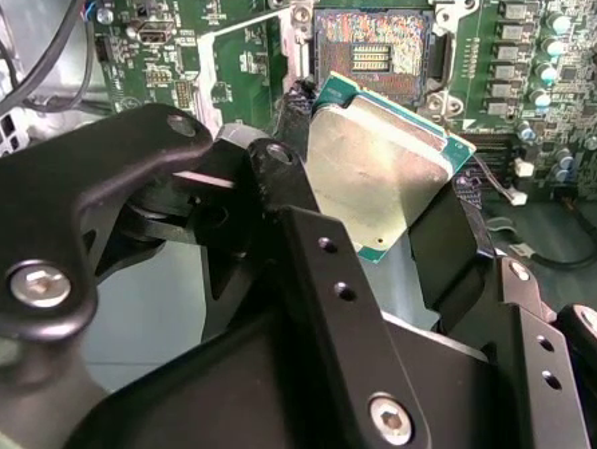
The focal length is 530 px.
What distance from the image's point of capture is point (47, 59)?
9.00 inches

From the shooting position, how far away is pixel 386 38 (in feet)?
0.850

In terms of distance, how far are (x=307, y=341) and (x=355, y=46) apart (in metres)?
0.218

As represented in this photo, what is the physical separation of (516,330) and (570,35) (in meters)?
0.220

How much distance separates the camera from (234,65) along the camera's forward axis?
27.7 cm

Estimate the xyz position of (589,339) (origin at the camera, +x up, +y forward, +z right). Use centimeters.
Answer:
(-2.3, 10.3, 5.8)

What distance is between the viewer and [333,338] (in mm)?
72

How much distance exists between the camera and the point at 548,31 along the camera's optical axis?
25.2 cm

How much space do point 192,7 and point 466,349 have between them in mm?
227

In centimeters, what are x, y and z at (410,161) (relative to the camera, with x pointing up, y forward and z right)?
(1.7, 13.9, 3.0)

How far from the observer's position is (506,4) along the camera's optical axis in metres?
0.243

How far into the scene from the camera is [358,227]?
0.512ft

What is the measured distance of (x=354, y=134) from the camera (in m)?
0.135

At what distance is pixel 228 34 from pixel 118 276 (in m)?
0.136

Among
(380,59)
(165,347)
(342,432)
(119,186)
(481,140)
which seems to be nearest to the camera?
(342,432)

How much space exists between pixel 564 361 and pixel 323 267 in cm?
4.5

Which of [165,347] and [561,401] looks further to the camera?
[165,347]

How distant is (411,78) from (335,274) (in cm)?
21.3

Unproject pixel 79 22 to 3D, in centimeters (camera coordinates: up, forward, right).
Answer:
(10.7, 28.1, -11.6)

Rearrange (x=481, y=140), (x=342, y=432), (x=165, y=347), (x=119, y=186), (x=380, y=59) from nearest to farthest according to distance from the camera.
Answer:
(x=342, y=432), (x=119, y=186), (x=165, y=347), (x=380, y=59), (x=481, y=140)

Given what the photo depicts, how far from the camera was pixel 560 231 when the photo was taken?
0.972ft

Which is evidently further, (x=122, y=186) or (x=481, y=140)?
(x=481, y=140)

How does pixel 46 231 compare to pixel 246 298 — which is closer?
pixel 46 231
